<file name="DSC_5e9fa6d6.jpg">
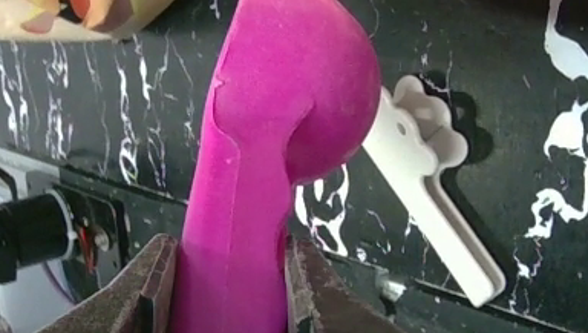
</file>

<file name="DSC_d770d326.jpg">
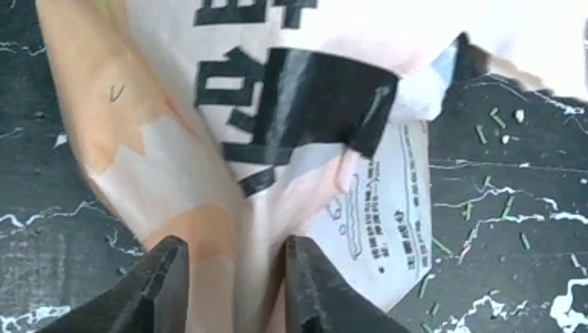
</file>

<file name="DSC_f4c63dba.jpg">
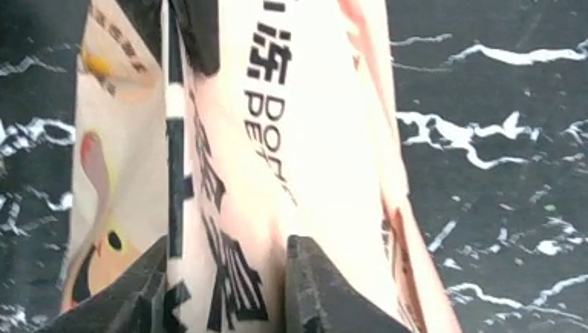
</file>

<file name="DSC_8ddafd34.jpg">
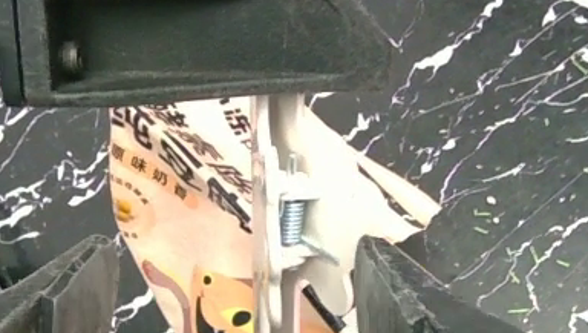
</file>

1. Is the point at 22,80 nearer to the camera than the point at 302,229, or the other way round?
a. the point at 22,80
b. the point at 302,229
a
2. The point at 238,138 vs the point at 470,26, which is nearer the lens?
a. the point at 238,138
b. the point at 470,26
a
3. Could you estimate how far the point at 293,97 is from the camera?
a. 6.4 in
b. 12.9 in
a
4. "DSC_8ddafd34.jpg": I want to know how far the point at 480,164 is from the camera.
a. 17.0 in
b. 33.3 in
a
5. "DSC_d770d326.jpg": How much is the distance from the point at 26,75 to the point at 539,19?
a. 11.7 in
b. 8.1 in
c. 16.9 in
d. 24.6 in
b
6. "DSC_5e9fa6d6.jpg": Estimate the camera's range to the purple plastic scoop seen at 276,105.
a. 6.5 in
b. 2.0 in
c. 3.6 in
a
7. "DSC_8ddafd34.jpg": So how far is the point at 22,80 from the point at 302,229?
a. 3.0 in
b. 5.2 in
a
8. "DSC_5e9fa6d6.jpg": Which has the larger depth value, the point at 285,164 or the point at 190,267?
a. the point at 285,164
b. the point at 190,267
a
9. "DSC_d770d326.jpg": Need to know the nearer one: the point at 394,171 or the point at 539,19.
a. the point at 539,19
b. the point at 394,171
a
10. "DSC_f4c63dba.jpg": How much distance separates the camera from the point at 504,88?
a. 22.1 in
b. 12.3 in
b
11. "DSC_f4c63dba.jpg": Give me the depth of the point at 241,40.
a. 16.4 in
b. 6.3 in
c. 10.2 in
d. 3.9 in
b
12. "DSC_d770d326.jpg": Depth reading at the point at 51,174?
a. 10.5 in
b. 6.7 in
a
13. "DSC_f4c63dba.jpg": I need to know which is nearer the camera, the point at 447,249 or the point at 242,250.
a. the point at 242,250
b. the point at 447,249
a
